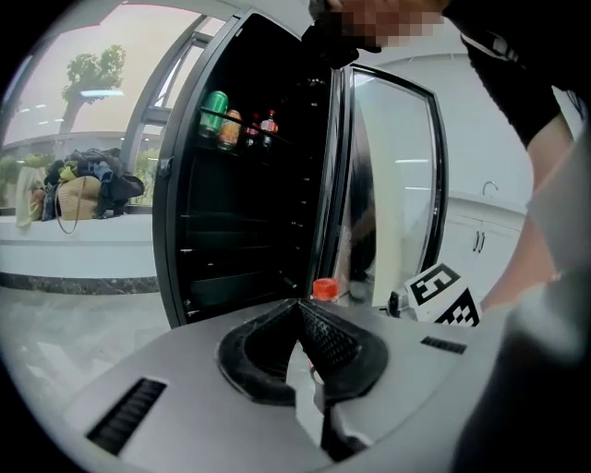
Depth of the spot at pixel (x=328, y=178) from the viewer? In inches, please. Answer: 14.1 in
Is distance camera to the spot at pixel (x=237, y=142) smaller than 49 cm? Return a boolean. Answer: True
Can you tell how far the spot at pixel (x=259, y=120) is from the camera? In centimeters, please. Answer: 37.9 cm
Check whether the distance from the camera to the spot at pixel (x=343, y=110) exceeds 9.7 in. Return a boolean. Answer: True
